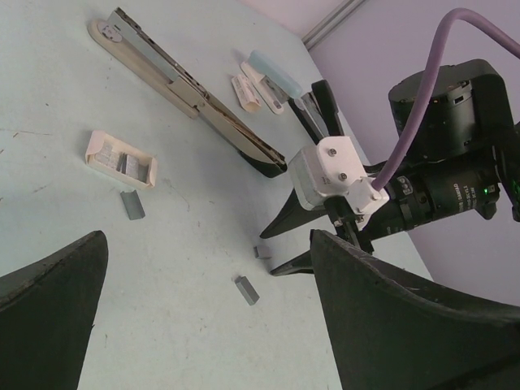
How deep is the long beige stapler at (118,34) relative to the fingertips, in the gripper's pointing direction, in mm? Around 293mm to go.
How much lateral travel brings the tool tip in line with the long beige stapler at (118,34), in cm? Looks like 9.9cm to the left.
